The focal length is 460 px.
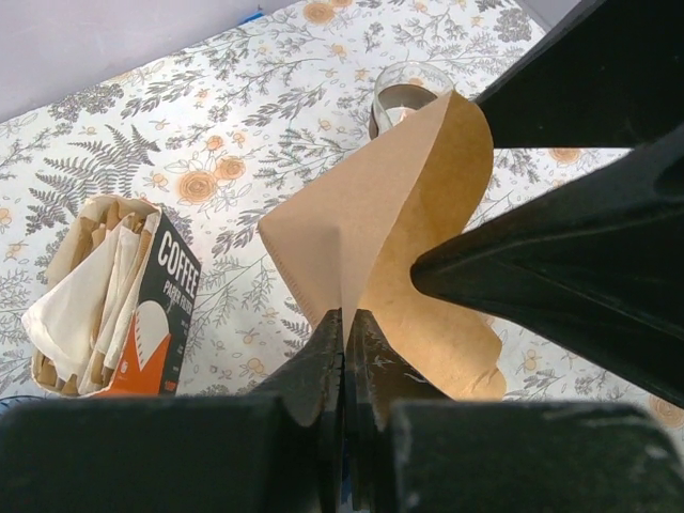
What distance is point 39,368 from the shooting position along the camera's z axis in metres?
0.300

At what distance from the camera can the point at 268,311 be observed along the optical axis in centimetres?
45.5

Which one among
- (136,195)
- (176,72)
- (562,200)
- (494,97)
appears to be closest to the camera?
(562,200)

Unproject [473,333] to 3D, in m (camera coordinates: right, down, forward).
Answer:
(0.046, 0.027, 0.159)

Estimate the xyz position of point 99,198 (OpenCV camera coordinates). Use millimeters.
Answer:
(-179, -43, 346)

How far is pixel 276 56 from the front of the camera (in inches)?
22.55

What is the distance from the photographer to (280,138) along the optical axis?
0.529 meters

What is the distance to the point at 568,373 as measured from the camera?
0.446 metres

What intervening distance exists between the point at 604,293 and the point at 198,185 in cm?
46.3

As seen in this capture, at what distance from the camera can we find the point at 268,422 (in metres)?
0.035

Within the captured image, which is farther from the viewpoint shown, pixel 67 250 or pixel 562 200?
pixel 67 250

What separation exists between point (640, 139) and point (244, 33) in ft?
1.787

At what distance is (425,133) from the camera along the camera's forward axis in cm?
12.8

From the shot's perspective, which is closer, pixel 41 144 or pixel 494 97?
pixel 494 97

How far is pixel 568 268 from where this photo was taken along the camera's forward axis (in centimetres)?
10.1

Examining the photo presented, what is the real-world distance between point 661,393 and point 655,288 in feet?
0.091

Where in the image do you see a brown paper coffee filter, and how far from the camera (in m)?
(373, 215), 0.133 m

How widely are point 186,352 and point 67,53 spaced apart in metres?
0.348
